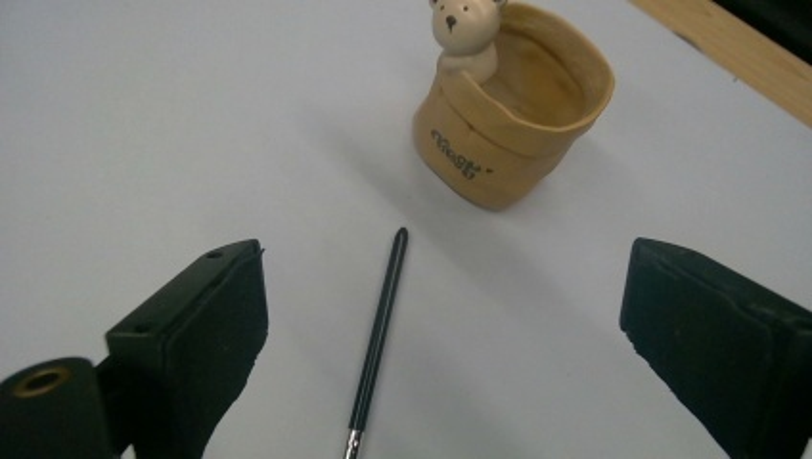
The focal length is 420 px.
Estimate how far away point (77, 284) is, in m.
0.201
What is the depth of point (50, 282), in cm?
20.0
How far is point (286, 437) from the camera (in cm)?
18.5
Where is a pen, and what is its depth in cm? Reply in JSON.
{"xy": [401, 238], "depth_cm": 22.7}
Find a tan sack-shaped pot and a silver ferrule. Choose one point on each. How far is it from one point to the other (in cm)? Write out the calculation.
Tan sack-shaped pot: pixel (496, 129), depth ≈ 18.1 cm
Silver ferrule: pixel (353, 435), depth ≈ 18.8 cm
Offset in the image plane ≈ 15.1 cm
Depth offset = 18.8 - 18.1 = 0.7 cm
Straight-line distance = √(offset in the image plane² + depth offset²) = √(15.1² + 0.7²) = 15.1 cm
